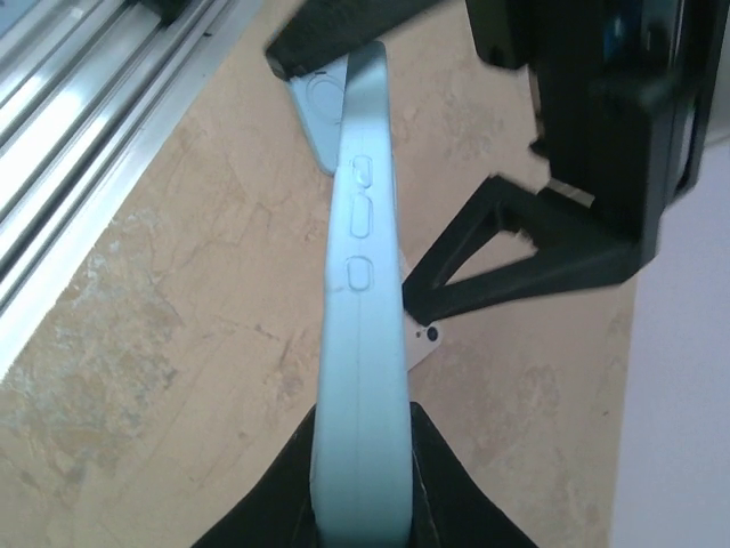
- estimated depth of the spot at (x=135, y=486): 33 centimeters.
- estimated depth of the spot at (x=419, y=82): 56 centimeters.
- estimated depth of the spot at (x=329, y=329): 6 centimeters.
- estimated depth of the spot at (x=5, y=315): 31 centimeters.
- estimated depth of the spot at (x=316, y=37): 9 centimeters.
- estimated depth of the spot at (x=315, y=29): 9 centimeters.
